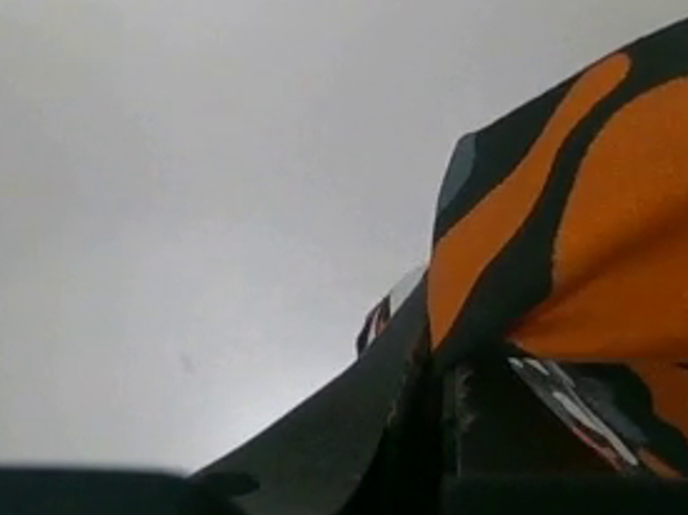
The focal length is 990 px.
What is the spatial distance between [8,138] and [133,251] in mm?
106

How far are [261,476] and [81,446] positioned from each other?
1.619 ft

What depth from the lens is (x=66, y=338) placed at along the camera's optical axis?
56.0 cm

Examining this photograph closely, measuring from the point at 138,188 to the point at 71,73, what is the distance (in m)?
0.084

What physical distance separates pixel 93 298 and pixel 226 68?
0.475 ft

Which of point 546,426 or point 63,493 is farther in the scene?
point 546,426

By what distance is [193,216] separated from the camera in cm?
55.0

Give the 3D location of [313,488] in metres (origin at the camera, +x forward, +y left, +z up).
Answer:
(0.076, 0.002, -0.017)

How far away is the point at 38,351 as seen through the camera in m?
0.564

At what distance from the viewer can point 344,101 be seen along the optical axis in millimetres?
535

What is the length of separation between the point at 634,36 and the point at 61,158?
32.6 centimetres

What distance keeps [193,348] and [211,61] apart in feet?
0.524

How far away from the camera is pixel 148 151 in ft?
1.849

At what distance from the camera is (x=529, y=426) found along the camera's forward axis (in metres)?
0.090

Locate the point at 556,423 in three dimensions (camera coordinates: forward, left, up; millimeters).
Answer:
(91, -20, -15)

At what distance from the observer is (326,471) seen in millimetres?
81

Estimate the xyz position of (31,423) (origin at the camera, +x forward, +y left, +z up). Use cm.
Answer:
(55.9, 16.4, -8.8)

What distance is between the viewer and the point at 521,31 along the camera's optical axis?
51.3 cm

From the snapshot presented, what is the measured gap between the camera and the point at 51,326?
22.21 inches
